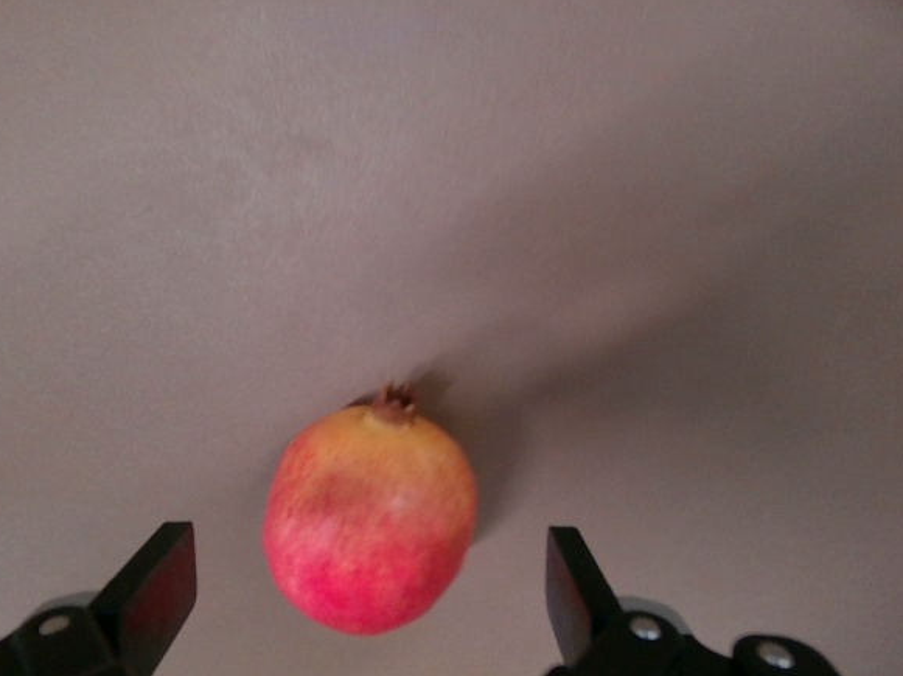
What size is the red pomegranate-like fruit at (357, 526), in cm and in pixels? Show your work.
Real size ≈ 7.7 cm
Edges: (280, 590), (457, 445)
Size in pixels = √((457 - 280)² + (590 - 445)²) = 229 px
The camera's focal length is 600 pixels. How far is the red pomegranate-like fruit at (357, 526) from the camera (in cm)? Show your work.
Depth = focal length · real size / size in pixels = 600 · 7.7 / 229 = 20.2 cm
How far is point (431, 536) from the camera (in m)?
0.192
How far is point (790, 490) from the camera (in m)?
0.239
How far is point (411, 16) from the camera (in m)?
0.218
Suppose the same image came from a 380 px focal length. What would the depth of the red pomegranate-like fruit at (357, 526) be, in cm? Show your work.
Depth = focal length · real size / size in pixels = 380 · 7.7 / 229 = 12.8 cm
